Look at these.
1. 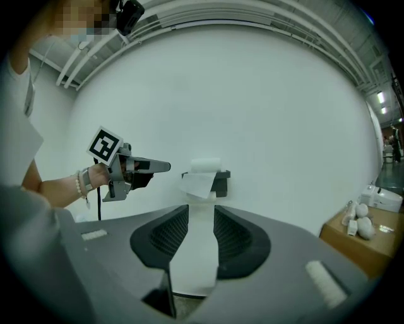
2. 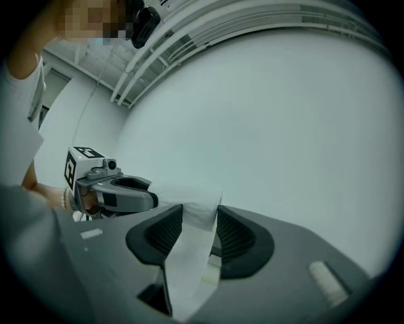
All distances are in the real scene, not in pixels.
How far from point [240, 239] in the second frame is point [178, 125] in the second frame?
Approx. 46 centimeters.

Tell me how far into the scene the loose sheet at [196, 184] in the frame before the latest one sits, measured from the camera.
Approx. 29 centimeters.

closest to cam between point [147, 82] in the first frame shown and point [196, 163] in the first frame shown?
Point [196, 163] in the first frame shown.

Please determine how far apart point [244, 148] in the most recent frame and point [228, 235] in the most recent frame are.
Approx. 21 centimeters.

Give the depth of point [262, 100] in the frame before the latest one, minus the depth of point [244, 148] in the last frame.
14 centimeters.

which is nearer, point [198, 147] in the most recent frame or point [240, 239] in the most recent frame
Point [240, 239] in the most recent frame.

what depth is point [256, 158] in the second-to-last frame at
Approx. 37 centimeters.

